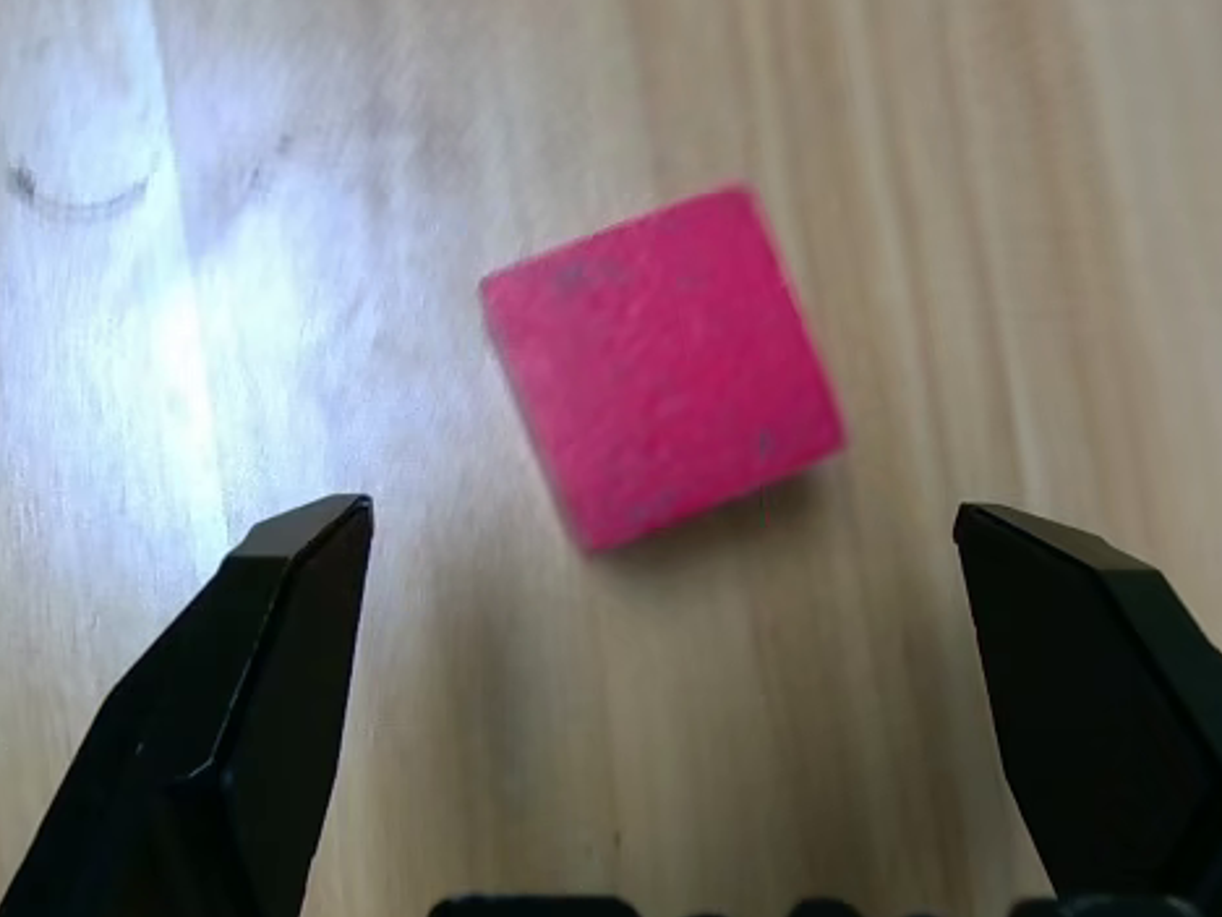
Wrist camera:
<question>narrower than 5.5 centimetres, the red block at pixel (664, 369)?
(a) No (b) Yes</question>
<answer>b</answer>
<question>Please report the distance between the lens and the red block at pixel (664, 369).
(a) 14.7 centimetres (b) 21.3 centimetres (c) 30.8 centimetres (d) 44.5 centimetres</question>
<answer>a</answer>
